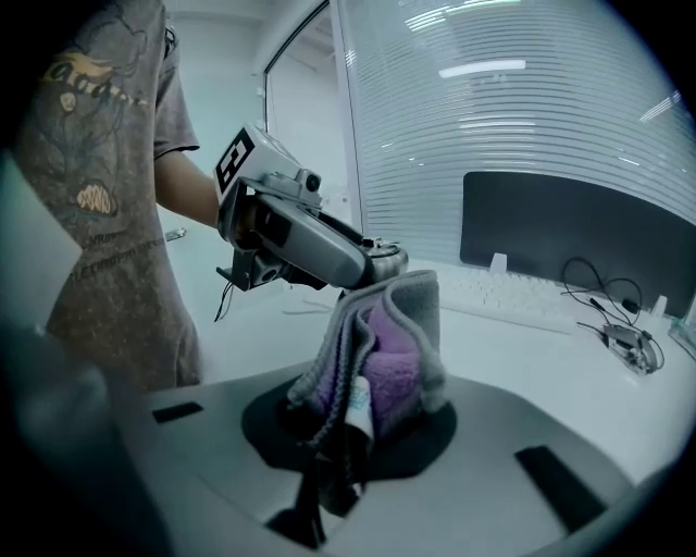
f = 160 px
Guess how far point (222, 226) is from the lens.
112mm
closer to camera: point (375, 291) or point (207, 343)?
Point (375, 291)
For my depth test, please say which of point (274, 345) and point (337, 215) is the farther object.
Point (337, 215)
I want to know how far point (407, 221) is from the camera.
515mm
